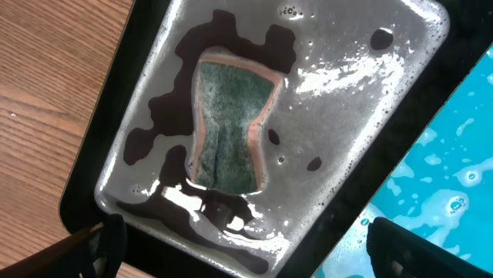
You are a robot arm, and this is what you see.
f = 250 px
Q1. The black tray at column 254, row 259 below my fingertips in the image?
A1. Yes.

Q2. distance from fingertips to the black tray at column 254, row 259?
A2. Around 0.14 metres.

